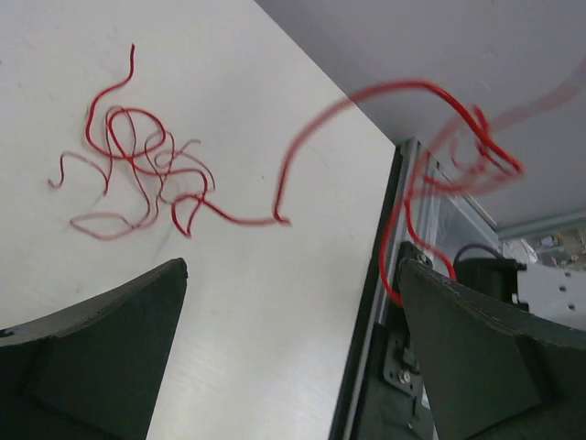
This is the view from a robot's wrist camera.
The camera sees point (x=386, y=321) at a depth of 45 cm.
Measured from the camera, point (x=411, y=111) sits behind point (x=130, y=144) by 28 cm.
From the camera's viewpoint, the farther of point (x=288, y=426) and point (x=498, y=393) is point (x=288, y=426).
Point (x=265, y=237) has a depth from the camera of 38 cm.
